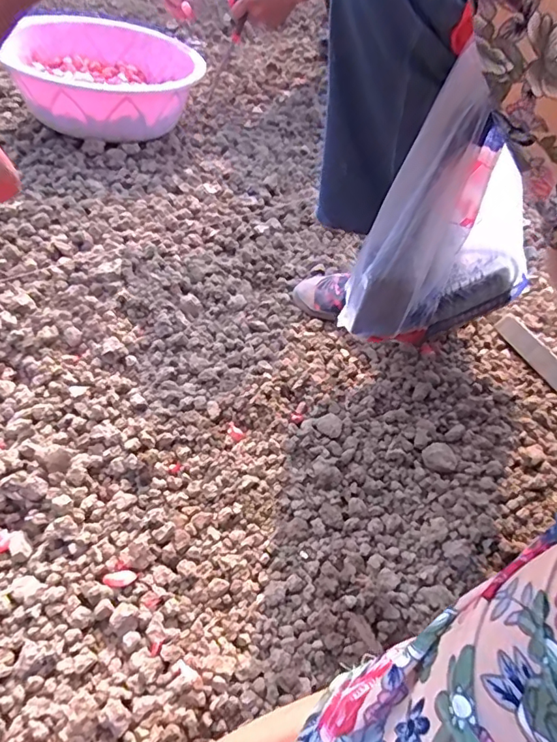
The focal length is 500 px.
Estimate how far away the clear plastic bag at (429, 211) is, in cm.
50.0
